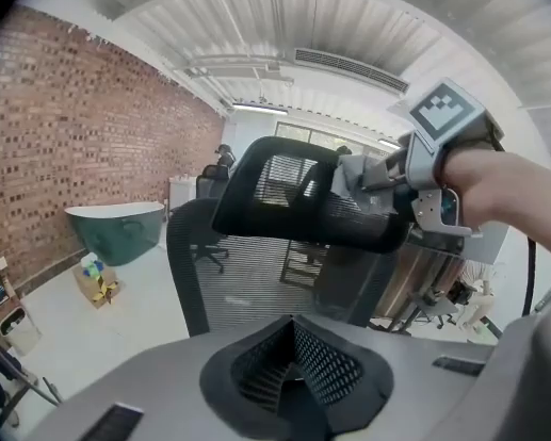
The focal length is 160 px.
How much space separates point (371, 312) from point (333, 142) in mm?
3880

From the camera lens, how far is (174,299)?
3.770 ft

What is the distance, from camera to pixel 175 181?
8.244ft

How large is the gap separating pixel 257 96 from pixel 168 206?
105.51 inches

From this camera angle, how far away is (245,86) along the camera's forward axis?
2.47m

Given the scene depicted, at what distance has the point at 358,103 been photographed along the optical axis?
7.150 ft

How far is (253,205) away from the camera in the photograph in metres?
0.22

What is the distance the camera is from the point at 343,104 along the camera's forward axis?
94.17 inches

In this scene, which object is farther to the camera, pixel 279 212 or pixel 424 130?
pixel 279 212

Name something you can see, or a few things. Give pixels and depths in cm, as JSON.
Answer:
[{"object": "headrest", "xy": [305, 205], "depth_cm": 23.9}]

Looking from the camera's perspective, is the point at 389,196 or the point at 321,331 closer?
the point at 321,331

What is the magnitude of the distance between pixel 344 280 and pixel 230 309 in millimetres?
240

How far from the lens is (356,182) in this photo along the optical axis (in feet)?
0.74

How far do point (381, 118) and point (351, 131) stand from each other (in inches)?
32.21

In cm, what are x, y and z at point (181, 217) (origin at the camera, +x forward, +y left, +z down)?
(24.1, 14.9, -0.5)

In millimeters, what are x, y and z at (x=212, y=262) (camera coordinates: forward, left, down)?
(258, 106, 69)

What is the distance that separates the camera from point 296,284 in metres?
0.29

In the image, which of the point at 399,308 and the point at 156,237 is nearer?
the point at 399,308
